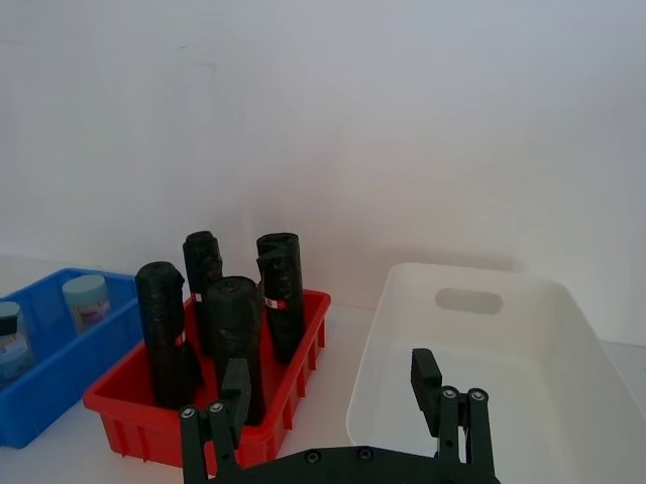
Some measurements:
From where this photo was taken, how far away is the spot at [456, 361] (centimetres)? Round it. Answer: 49 cm.
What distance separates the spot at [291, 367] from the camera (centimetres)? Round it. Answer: 39 cm.
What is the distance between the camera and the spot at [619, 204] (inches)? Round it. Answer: 18 in.
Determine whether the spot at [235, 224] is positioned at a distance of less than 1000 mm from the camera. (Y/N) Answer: Y.
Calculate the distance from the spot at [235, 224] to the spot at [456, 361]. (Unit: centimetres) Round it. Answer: 38 cm.
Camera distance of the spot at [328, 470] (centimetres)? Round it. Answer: 11 cm.
